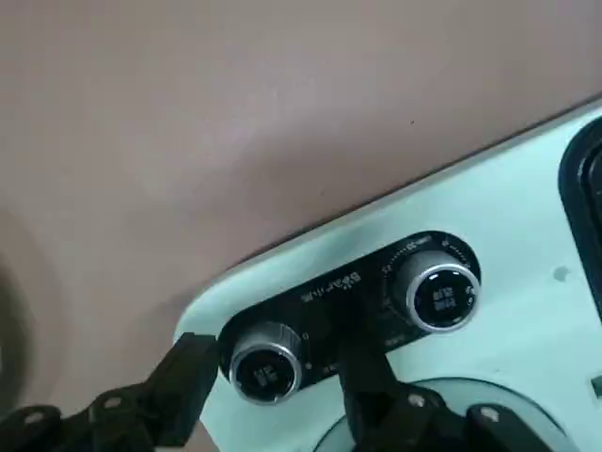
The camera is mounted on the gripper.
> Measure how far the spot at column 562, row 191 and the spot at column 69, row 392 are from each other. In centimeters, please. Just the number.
31.1
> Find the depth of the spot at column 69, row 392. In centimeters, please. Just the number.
24.0
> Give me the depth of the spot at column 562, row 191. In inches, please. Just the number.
6.5
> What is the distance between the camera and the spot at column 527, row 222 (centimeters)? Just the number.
16.8
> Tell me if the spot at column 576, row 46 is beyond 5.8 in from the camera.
Yes.
